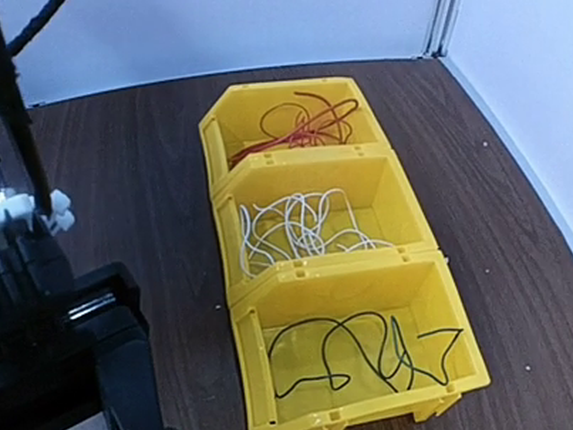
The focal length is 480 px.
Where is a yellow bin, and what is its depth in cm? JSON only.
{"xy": [289, 335], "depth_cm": 42.2}
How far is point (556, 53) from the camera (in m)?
0.447
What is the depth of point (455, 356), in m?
0.348
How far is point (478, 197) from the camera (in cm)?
50.6
